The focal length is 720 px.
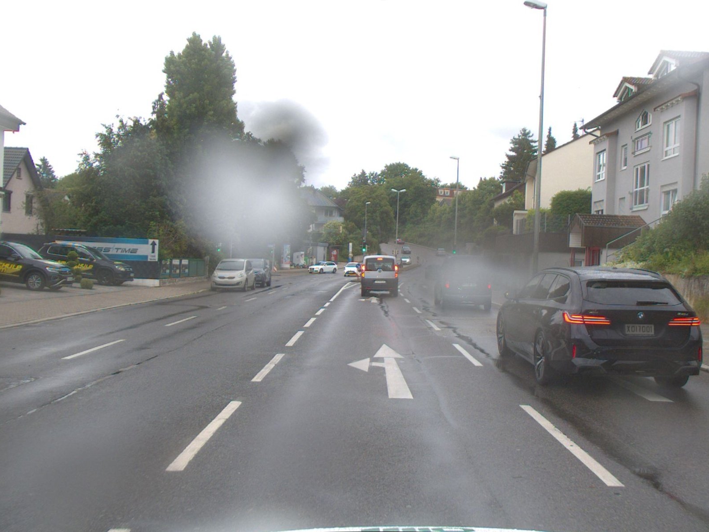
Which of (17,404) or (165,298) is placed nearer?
(17,404)

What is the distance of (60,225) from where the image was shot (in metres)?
40.8

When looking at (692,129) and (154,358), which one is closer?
(154,358)

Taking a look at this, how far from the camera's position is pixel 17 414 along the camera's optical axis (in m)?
7.26

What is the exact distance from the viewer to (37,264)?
84.2ft

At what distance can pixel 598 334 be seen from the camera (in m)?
8.19

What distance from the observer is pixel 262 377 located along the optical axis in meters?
9.44

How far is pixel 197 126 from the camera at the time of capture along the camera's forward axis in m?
48.6

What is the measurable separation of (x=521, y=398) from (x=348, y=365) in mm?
3320

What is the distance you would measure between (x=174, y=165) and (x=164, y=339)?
1167 inches

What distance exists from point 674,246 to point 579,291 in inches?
671

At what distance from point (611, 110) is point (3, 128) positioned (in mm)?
29969

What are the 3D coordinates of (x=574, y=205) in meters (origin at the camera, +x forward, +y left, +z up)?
(43.71, -13.56, 3.55)

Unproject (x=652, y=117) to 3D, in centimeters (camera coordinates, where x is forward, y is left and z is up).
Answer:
(3524, -1493, 707)

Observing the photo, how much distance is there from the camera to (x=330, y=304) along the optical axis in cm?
2651

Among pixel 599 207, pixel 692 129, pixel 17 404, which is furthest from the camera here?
pixel 599 207

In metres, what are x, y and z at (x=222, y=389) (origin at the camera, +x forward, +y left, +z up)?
(8.71, 1.59, -1.42)

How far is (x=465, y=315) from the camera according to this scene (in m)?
21.3

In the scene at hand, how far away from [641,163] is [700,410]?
31380mm

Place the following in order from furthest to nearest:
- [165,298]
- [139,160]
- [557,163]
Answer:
[557,163] → [139,160] → [165,298]

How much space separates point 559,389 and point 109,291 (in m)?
23.9

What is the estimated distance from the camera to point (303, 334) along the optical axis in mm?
15456

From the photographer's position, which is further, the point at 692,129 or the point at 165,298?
the point at 692,129
